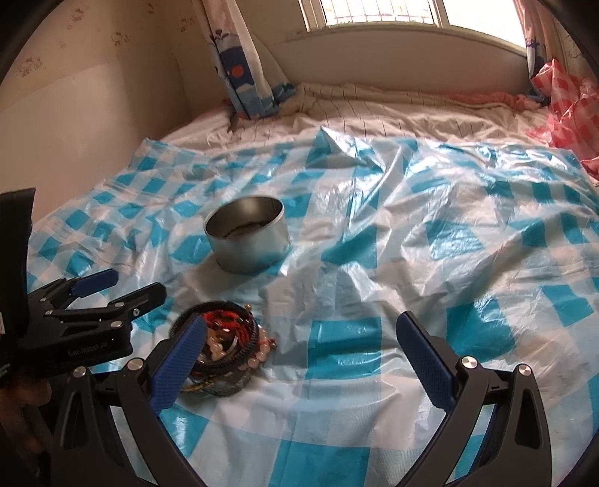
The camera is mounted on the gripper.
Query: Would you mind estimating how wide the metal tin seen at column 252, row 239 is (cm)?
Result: I'd put it at 8.7 cm.
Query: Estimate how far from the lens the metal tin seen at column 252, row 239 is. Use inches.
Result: It's about 9.1 in away.
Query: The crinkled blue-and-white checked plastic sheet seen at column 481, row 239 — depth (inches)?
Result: Its depth is about 7.1 in.
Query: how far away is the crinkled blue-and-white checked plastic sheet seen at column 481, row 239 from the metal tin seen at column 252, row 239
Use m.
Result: It comes to 0.237 m.
